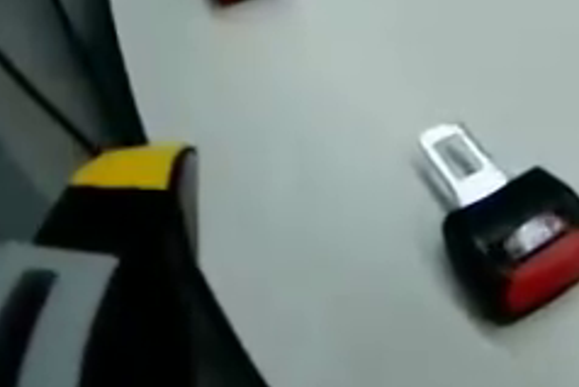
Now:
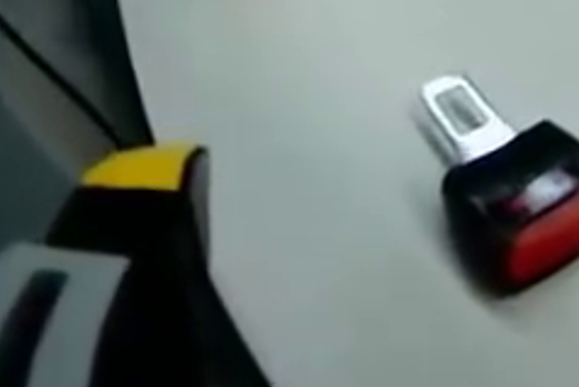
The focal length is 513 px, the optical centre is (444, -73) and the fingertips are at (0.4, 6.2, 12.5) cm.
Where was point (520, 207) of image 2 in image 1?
[515, 246]
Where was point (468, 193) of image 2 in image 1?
[467, 234]
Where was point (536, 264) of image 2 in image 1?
[530, 297]
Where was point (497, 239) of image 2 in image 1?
[495, 275]
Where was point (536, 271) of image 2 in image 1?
[530, 303]
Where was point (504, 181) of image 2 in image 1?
[500, 222]
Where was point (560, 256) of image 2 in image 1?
[553, 290]
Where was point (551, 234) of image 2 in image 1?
[543, 270]
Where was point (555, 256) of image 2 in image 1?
[548, 290]
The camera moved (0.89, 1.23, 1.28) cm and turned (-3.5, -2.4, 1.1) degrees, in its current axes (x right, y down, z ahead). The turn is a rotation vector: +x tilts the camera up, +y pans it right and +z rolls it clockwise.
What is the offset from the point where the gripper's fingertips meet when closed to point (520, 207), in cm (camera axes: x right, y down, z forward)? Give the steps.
In image 1: (515, 246)
Lens distortion: too large to triangulate
Estimated depth ~ 13.9 cm
Right of the camera ~ 2.3 cm
Down from the camera ~ 8.6 cm
From the fingertips = (right, down, depth) - fingertips = (2.3, 8.6, 13.9) - (0.4, 6.2, 12.5) = (1.9, 2.4, 1.4) cm
Between the fingers? no
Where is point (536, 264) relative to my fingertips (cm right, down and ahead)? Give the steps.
In image 1: (530, 297)
Lens distortion: too large to triangulate
Estimated depth ~ 13.1 cm
Right of the camera ~ 2.8 cm
Down from the camera ~ 10.3 cm
From the fingertips = (right, down, depth) - fingertips = (2.8, 10.3, 13.1) - (0.4, 6.2, 12.5) = (2.4, 4.1, 0.6) cm
Between the fingers? no
